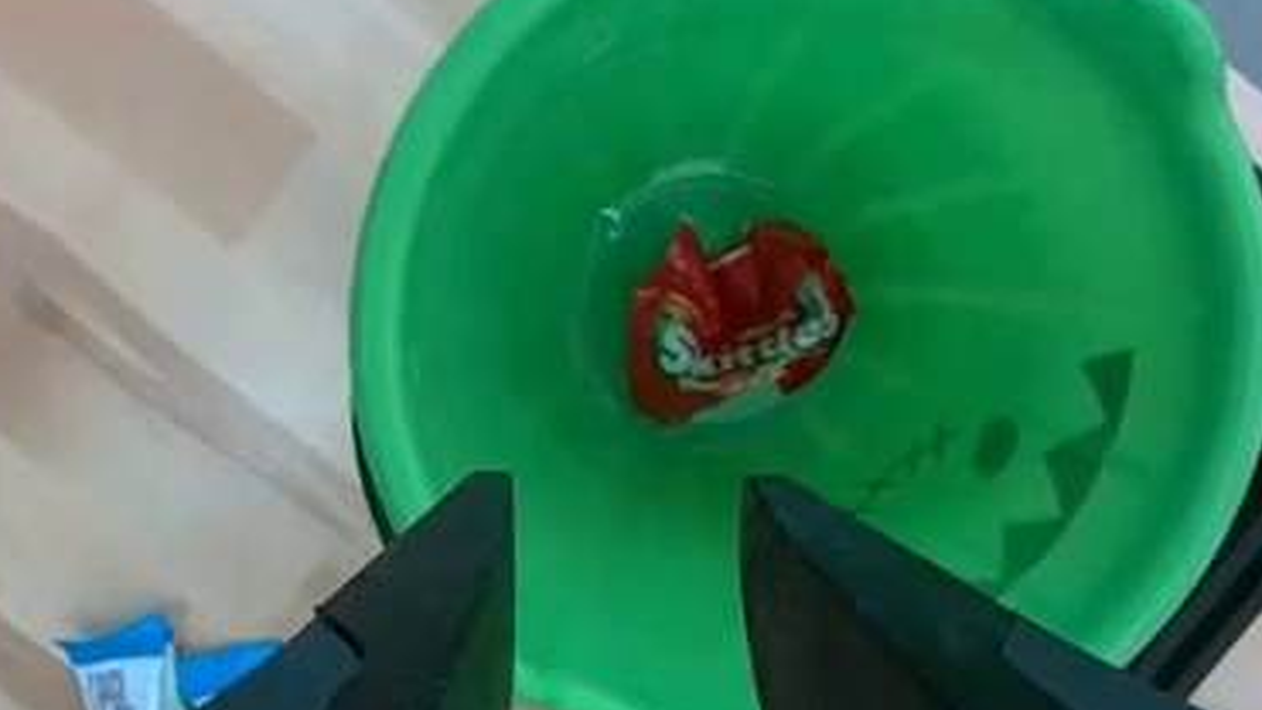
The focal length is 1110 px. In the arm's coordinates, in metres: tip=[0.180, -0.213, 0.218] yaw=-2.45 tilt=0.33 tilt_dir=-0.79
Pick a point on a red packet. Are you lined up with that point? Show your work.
Red packet: pixel (735, 325)
Going straight down, the gripper lands at: (611, 393)
Gap right in the image ≈ 0.034 m
Gap up in the image ≈ 0.020 m
Image right, in the arm's axes = (cos(yaw), sin(yaw)) = (cos(-2.45), sin(-2.45)) = (-0.770, -0.638)
Image up, in the arm's axes = (-sin(yaw), cos(yaw)) = (0.638, -0.770)
Move = gap right × image right + gap up × image up = 0.034 × (-0.770, -0.638) + 0.020 × (0.638, -0.770) = (-0.013, -0.037) m
Target = tip + move = (0.180, -0.213) + (-0.013, -0.037) = (0.167, -0.250) m
Length of the move = √((-0.013)² + (-0.037)²) = 0.039 m
Lined up (within 0.02 m)? 0.039 ≥ 0.02, so no
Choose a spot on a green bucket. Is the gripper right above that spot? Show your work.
Green bucket: pixel (1001, 254)
Going straight down, the gripper lands at: (611, 393)
Gap right in the image ≈ 0.094 m
Gap up in the image ≈ 0.038 m
Image right, in the arm's axes = (cos(yaw), sin(yaw)) = (cos(-2.45), sin(-2.45)) = (-0.770, -0.638)
Image up, in the arm's axes = (-sin(yaw), cos(yaw)) = (0.638, -0.770)
Move = gap right × image right + gap up × image up = 0.094 × (-0.770, -0.638) + 0.038 × (0.638, -0.770) = (-0.048, -0.089) m
Target = tip + move = (0.180, -0.213) + (-0.048, -0.089) = (0.132, -0.302) m
Length of the move = √((-0.048)² + (-0.089)²) = 0.101 m
Lined up (within 0.02 m)? 0.101 ≥ 0.02, so no
